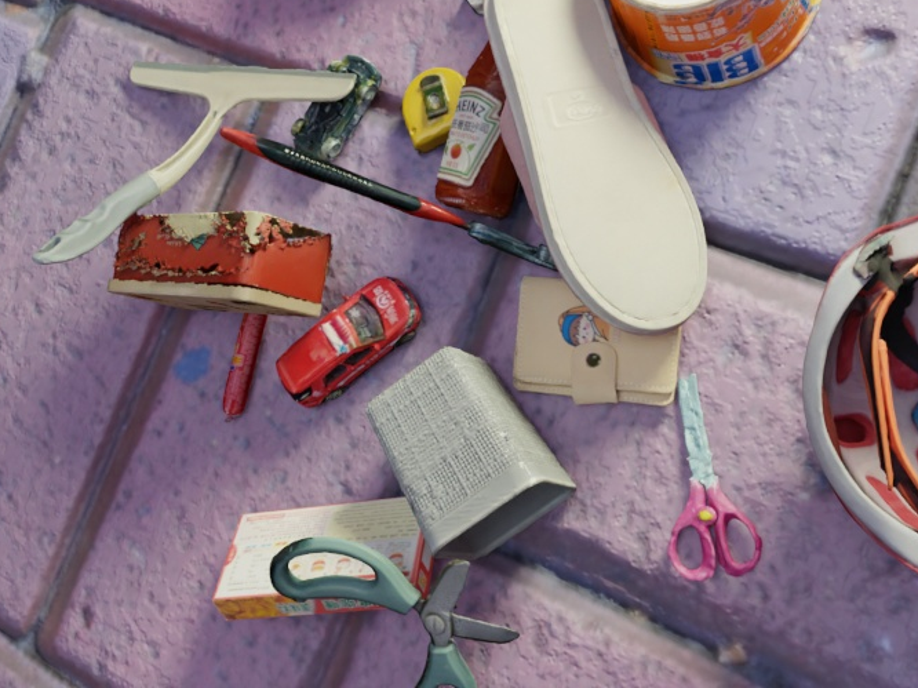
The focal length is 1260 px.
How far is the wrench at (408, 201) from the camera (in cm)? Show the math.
Edges: (218, 131), (553, 263)
True size across the line of sight ≈ 25.7 cm
Size in the image = √((553 − 218)² + (263 − 131)²) = 360 px
Distance from the camera = focal length × true size / size in the image = 1260 × 25.7 / 360 = 90.0 cm
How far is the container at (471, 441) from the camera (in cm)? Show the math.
Edges: (401, 377), (514, 536)
True size across the line of sight ≈ 13.2 cm
Size in the image = √((514 − 401)² + (536 − 377)²) = 195 px
Distance from the camera = focal length × true size / size in the image = 1260 × 13.2 / 195 = 85.3 cm
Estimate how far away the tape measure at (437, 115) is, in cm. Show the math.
Edges: (445, 66), (419, 152)
True size across the line of sight ≈ 6.8 cm
Size in the image = √((445 − 419)² + (152 − 66)²) = 90 px
Distance from the camera = focal length × true size / size in the image = 1260 × 6.8 / 90 = 95.2 cm
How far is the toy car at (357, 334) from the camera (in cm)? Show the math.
Edges: (286, 391), (412, 293)
True size across the line of sight ≈ 11.9 cm
Size in the image = √((412 − 286)² + (391 − 293)²) = 160 px
Distance from the camera = focal length × true size / size in the image = 1260 × 11.9 / 160 = 93.7 cm
